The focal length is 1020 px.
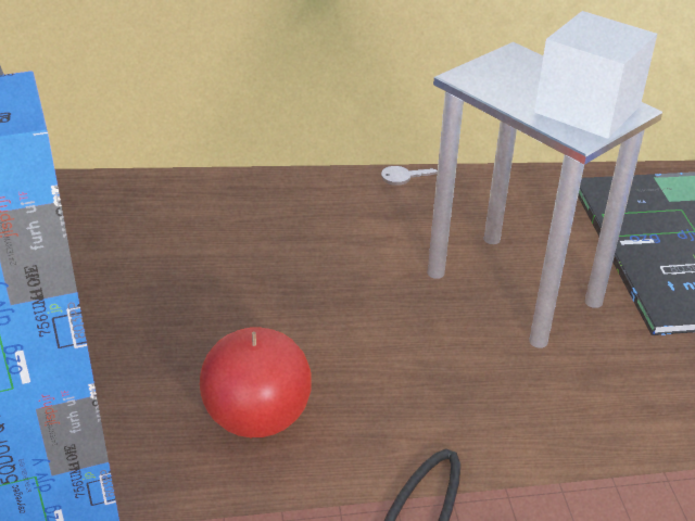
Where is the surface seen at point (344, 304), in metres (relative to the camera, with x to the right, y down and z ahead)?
(-0.002, 0.034, 0.786)

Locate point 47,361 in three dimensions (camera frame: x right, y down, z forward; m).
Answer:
(-0.149, 0.050, 0.509)

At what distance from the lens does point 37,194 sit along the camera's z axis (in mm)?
450

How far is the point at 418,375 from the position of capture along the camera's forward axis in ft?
2.39

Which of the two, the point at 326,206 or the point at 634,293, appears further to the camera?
the point at 326,206

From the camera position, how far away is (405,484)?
2.108ft

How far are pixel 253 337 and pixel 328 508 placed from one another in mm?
117

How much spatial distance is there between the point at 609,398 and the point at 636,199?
244 millimetres

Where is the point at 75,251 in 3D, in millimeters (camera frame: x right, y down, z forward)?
(-220, -7, 828)

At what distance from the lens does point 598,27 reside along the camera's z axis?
65.8 cm

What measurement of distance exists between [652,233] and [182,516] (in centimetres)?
45.9

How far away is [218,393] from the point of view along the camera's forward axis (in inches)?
25.28

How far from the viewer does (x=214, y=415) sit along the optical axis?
65.3cm

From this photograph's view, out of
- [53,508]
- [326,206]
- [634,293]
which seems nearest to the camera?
[53,508]

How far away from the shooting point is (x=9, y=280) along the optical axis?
1.549 feet

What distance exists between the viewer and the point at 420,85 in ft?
7.91

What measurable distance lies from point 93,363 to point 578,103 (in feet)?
1.25

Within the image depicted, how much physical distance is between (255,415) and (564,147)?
10.23 inches

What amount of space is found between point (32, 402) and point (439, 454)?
267 mm

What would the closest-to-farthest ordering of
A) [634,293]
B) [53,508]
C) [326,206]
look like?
[53,508]
[634,293]
[326,206]

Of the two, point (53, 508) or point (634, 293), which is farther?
point (634, 293)

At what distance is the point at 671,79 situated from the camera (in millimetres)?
2469
